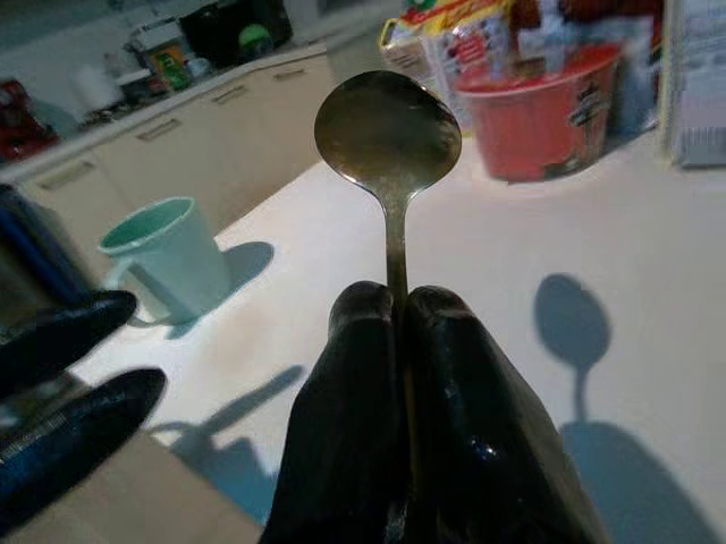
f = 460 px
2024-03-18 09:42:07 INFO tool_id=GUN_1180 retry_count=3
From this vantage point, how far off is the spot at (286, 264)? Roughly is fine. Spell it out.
Forty centimetres

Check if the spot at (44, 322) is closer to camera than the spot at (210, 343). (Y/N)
Y

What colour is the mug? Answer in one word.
Green

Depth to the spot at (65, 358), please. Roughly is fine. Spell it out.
Nineteen centimetres

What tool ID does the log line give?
The tool ID is GUN_1180.

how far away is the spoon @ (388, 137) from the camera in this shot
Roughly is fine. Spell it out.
Thirteen centimetres

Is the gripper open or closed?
The gripper is closed on the handle of a spoon.

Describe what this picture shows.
Black gripper fingers hold a metal spoon above a white counter in a kitchen, with a mug, a red tub and some food packaging nearby.

